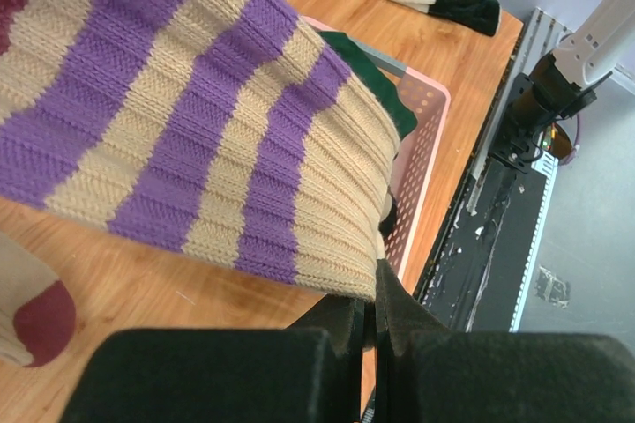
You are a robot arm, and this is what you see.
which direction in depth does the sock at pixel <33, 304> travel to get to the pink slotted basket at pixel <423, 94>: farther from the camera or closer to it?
farther
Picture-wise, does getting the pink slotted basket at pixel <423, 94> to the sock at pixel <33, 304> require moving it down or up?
down
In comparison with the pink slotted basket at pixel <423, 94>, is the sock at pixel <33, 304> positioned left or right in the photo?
left
